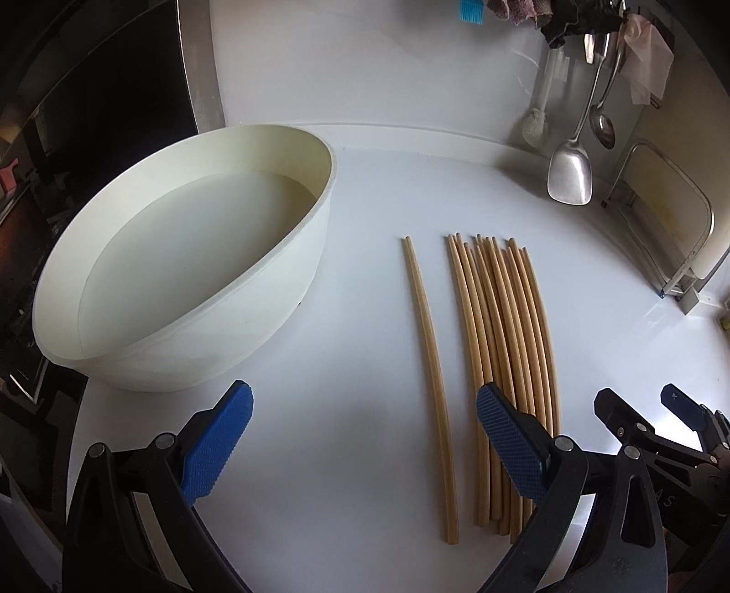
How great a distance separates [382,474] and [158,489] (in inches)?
4.78

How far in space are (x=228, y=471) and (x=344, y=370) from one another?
99 mm

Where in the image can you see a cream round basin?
[315, 256]

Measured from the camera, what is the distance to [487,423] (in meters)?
0.097

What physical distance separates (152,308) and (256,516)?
0.160 metres

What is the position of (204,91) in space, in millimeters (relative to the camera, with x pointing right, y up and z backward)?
(-223, 295, -254)

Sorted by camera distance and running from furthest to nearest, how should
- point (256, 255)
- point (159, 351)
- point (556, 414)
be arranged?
point (256, 255)
point (556, 414)
point (159, 351)

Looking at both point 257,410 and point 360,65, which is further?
point 360,65

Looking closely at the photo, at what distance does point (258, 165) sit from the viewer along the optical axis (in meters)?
0.270

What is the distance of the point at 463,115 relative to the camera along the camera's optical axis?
32.3 centimetres

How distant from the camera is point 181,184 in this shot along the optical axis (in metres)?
0.266

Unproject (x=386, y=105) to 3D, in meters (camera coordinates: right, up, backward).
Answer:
(0.030, 0.283, -0.323)

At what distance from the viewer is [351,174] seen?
12.59 inches

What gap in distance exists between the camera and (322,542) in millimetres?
109

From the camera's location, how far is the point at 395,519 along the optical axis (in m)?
0.120

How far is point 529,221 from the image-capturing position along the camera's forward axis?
28.8 cm

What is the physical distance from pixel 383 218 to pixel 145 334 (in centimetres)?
23.3

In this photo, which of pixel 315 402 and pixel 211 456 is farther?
pixel 315 402
